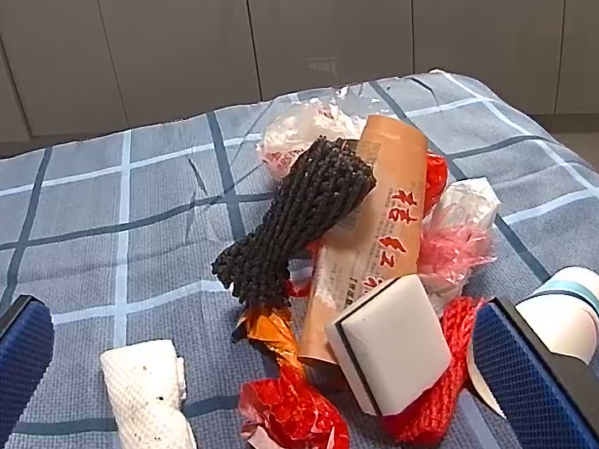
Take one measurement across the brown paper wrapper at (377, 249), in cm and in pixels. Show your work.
True size ≈ 5.5 cm
Edges: (329, 231), (416, 264)
Size in the image = √((416 − 329)² + (264 − 231)²) = 93 px
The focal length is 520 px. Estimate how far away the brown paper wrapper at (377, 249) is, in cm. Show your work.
Depth = focal length × true size / size in the image = 520 × 5.5 / 93 = 30.8 cm
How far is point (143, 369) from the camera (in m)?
0.303
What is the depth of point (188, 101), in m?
1.492
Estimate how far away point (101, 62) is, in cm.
146.6
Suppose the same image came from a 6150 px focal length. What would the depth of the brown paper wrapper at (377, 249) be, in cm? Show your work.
Depth = focal length × true size / size in the image = 6150 × 5.5 / 93 = 363.7 cm
